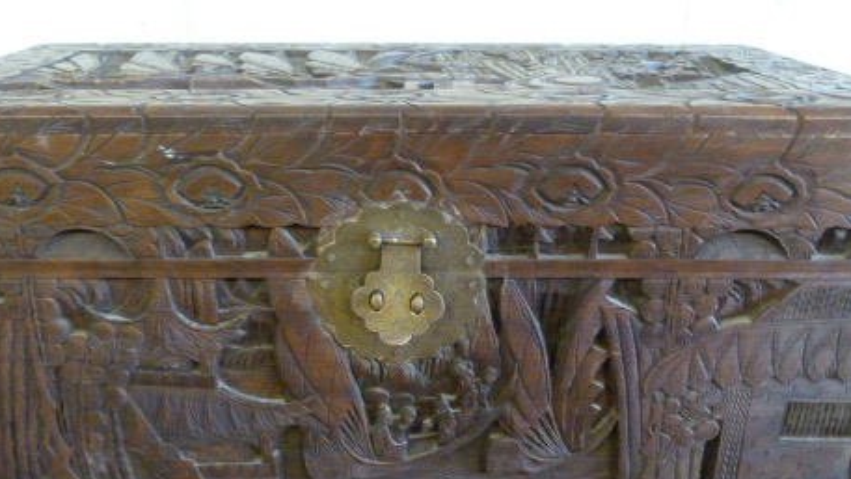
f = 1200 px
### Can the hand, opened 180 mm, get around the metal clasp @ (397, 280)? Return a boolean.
True

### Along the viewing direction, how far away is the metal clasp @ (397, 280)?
758 mm

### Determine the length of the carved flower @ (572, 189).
51 mm

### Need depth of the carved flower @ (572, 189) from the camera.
734 mm

